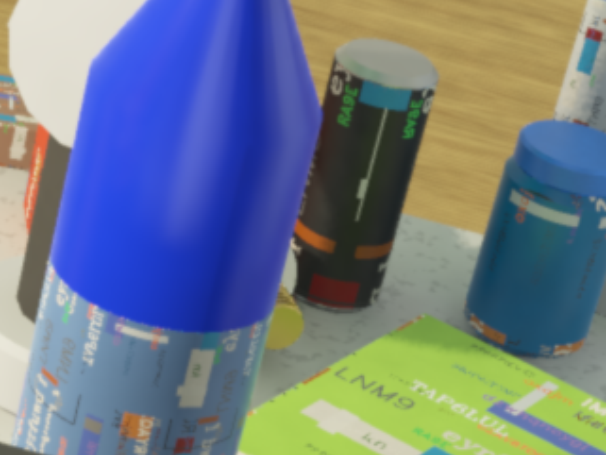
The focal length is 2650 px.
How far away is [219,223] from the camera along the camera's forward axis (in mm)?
955

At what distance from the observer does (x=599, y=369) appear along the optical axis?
1.373 m

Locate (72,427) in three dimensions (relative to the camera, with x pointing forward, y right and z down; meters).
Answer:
(0.997, -0.087, 0.076)

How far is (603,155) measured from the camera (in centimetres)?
133.9

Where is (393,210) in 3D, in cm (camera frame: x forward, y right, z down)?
(134.2, 4.6, -0.8)

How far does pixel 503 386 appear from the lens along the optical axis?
4.133 feet

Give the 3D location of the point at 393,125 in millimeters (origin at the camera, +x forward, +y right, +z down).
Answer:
(1313, 44, -50)

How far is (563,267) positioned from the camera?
1.337 metres

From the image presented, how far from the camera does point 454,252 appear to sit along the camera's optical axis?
1460 millimetres

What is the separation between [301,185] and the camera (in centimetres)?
97.8

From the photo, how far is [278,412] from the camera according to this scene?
46.75 inches

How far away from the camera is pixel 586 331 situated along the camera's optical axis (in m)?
1.372
